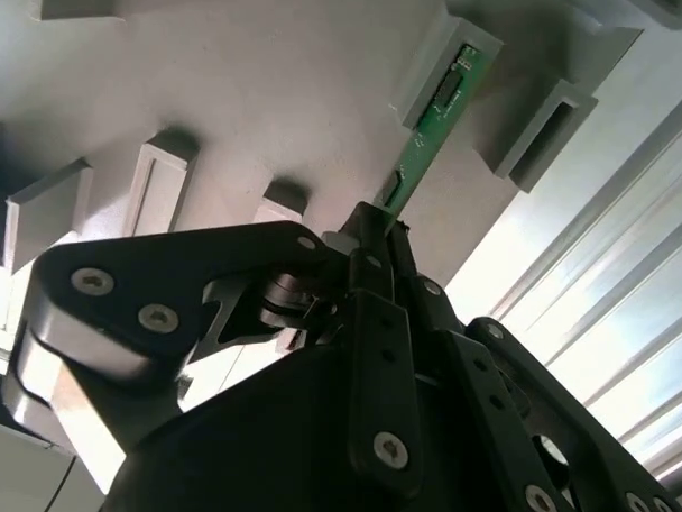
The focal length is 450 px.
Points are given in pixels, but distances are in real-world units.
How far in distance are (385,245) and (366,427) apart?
3.03 inches

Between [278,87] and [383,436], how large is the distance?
0.13 meters

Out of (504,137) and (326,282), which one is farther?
(504,137)

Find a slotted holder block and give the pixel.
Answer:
(453, 42)

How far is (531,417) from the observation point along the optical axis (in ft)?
0.34

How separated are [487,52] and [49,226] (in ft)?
0.56

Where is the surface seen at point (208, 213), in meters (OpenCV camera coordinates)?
(-0.056, -0.018, 0.189)

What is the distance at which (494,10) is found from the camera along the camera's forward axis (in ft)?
0.48

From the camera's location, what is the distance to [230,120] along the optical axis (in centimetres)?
16.9

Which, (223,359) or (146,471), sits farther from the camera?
(223,359)

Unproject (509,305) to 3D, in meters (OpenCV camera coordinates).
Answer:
(0.081, 0.024, 0.213)

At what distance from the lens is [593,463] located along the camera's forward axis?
0.09m

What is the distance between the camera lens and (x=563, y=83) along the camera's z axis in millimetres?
133

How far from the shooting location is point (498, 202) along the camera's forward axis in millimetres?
181

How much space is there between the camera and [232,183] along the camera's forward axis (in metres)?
0.18

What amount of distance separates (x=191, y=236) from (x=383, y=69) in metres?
0.10

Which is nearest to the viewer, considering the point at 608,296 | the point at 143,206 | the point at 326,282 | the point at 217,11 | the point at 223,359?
the point at 326,282

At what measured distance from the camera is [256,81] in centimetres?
16.1
